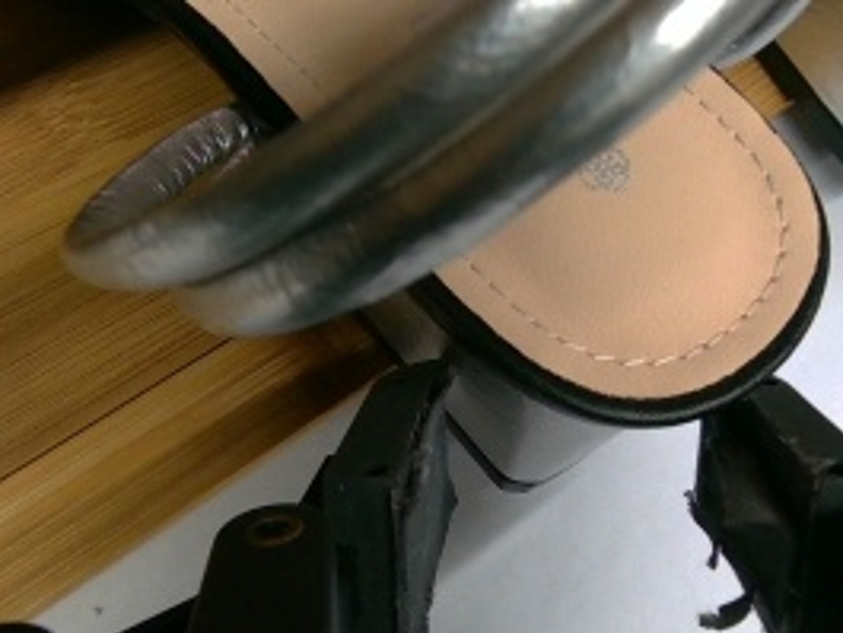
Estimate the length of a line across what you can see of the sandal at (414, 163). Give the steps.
Physical size: about 7.7 cm
Edges: (211, 63), (790, 348)
Size in the image = sqrt((790 - 211)^2 + (348 - 63)^2) = 645 px
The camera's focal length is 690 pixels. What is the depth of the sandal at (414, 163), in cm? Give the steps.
Depth = focal length * physical size / size in the image = 690 * 7.7 / 645 = 8.2 cm
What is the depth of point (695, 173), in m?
0.09
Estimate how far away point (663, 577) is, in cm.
14.1
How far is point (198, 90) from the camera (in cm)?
13.4
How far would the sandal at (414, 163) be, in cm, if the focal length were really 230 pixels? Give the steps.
Depth = focal length * physical size / size in the image = 230 * 7.7 / 645 = 2.7 cm
